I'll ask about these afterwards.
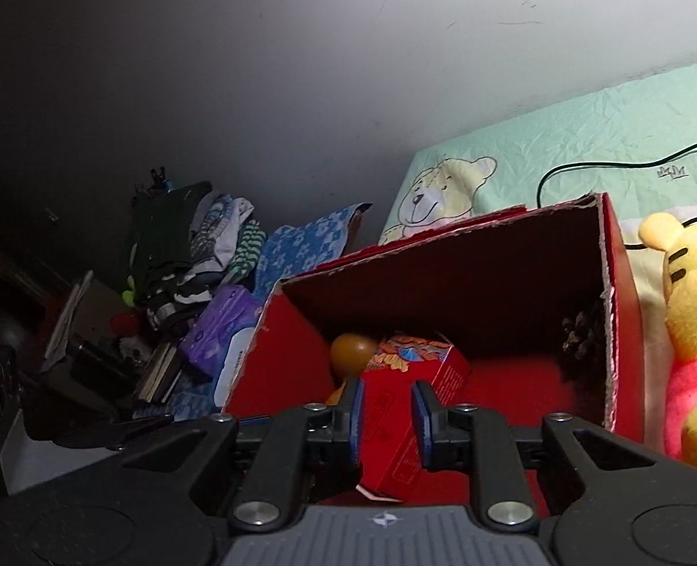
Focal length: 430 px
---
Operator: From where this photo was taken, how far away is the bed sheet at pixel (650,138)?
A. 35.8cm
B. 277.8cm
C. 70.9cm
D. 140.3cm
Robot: A
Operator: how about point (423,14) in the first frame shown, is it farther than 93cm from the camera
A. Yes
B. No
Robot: B
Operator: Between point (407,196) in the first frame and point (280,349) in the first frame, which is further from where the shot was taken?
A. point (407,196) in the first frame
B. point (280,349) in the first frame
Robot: A
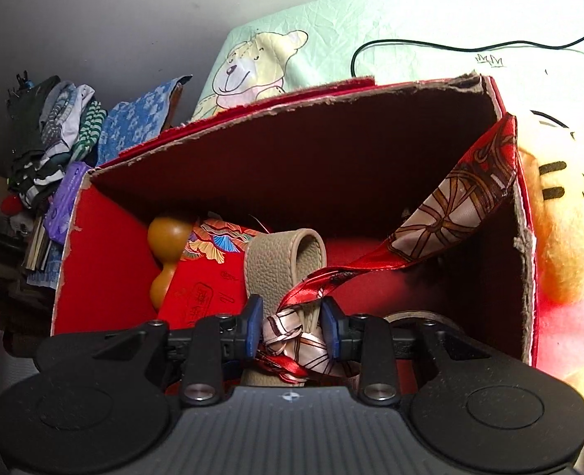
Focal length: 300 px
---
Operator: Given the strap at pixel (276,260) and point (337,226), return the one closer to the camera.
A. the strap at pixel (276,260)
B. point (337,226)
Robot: A
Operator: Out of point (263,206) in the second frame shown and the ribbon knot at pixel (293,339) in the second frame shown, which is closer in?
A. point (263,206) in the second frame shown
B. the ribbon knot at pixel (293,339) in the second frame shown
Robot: B
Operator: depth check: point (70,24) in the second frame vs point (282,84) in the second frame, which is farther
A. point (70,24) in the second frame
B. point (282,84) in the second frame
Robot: A
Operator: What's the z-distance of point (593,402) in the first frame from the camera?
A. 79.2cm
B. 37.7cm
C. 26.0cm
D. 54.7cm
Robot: C
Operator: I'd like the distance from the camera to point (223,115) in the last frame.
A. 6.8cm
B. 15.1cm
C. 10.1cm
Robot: B
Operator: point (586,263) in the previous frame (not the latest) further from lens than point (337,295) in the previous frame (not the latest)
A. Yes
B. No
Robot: B
